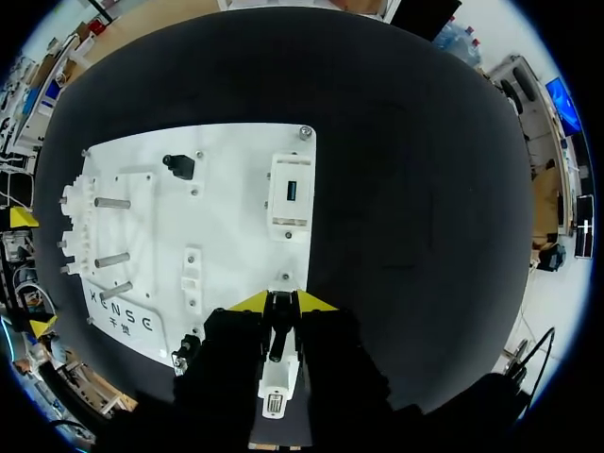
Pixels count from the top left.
I want to know how far the point at [395, 340] is from the camera.
Options: 157 millimetres | 89 millimetres | 51 millimetres
=> 157 millimetres
Can you tell how far the small dark Ethernet plug seen at [278, 332] is from the camera?
Options: 227 millimetres | 86 millimetres | 139 millimetres | 53 millimetres
=> 86 millimetres
What depth does the camera see the point at [425, 186] at?
Options: 80 millimetres | 153 millimetres
=> 153 millimetres
Which of these is closer to the viewer: the point at [188, 372] or the point at [454, 203]?
Options: the point at [188, 372] | the point at [454, 203]
=> the point at [188, 372]
In three-dimensional space, how far apart are the small dark Ethernet plug seen at [278, 332] and the point at [425, 186]?
Options: 391 millimetres | 595 millimetres | 170 millimetres | 258 millimetres
=> 170 millimetres
